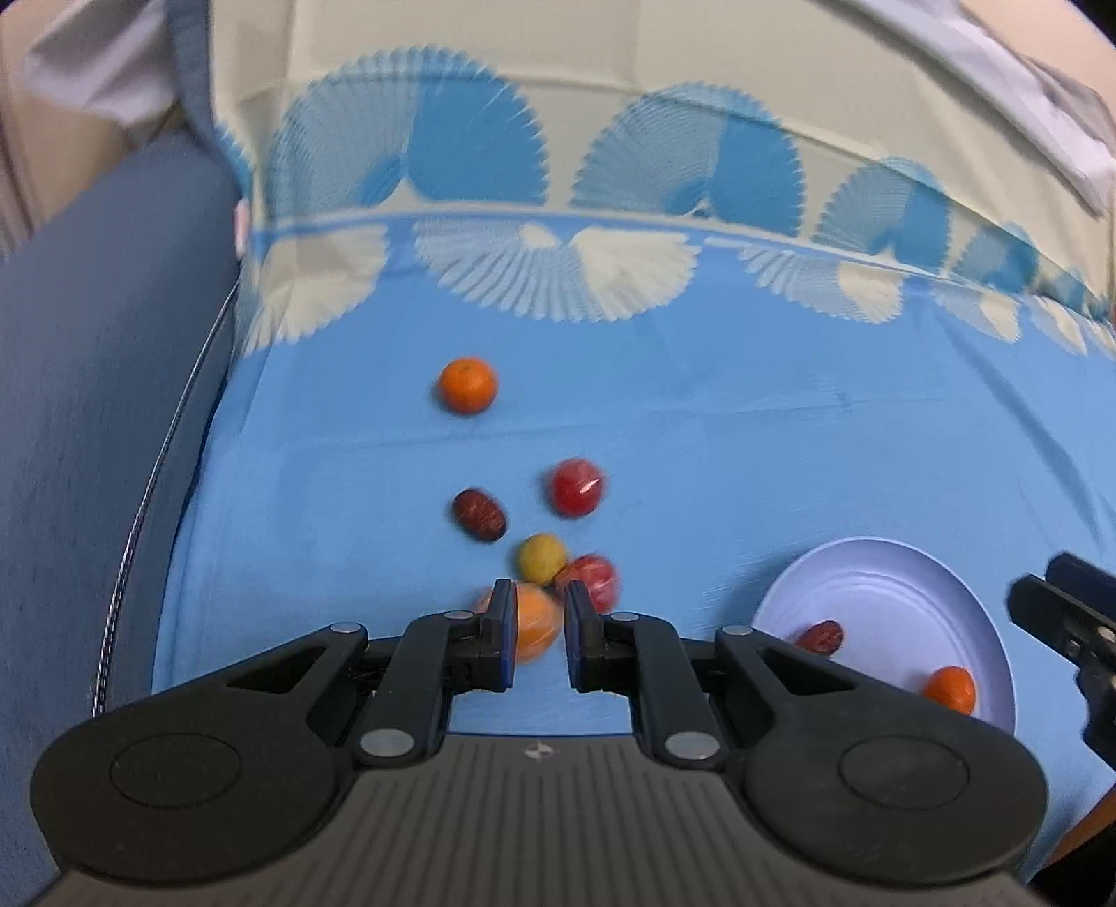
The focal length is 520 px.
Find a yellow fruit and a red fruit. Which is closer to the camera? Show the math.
Yellow fruit: at (540, 559), depth ~ 26.1 cm
Red fruit: at (575, 483), depth ~ 29.0 cm
Compare the depths: 26.1 < 29.0
Answer: yellow fruit
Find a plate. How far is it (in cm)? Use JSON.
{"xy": [908, 618], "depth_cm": 25.3}
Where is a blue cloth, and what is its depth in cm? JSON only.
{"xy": [750, 426], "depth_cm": 35.2}
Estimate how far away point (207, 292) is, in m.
0.33
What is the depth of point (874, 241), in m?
0.53
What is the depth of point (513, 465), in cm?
32.1
